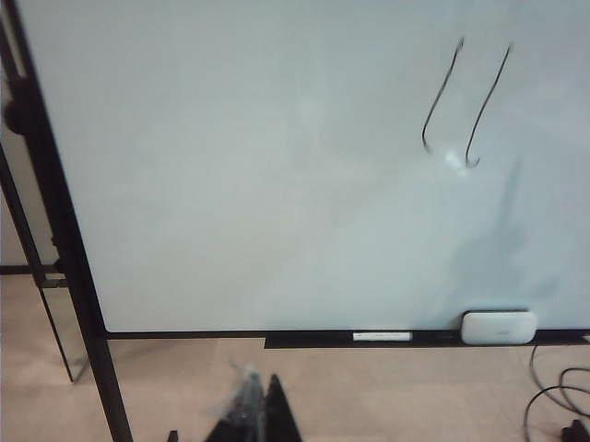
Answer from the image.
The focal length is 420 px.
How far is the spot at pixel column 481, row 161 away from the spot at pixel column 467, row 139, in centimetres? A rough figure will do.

Close to 4 cm.

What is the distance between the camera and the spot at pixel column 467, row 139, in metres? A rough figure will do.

About 0.63 m.

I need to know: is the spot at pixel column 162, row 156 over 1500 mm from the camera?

no

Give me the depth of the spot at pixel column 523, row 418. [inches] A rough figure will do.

It's 55 in away.

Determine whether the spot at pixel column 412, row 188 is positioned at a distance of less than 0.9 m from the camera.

yes

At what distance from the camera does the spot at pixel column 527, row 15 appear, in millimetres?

The camera is 552 mm from the spot at pixel column 527, row 15.

